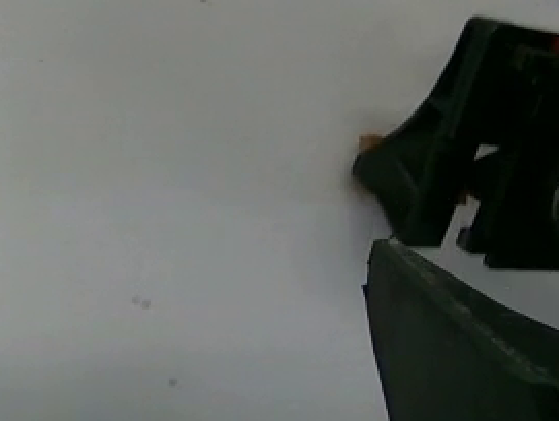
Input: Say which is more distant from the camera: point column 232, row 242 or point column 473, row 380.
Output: point column 232, row 242
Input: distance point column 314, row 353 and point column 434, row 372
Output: 31.0 cm
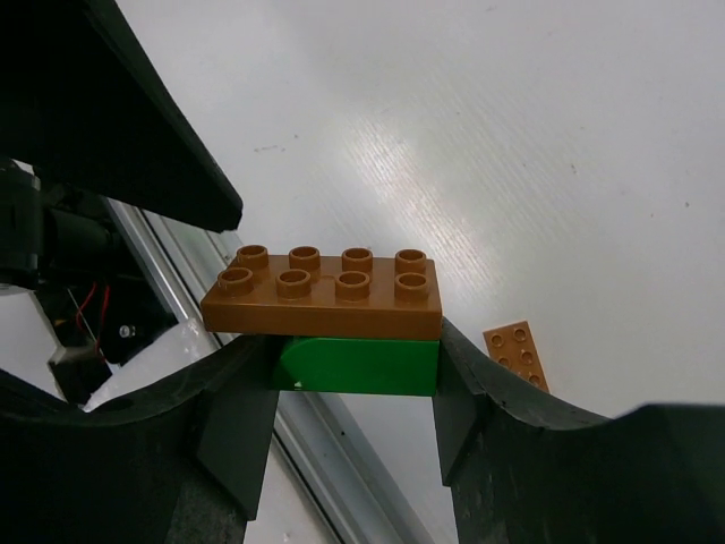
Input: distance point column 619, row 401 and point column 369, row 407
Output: 17.3 cm
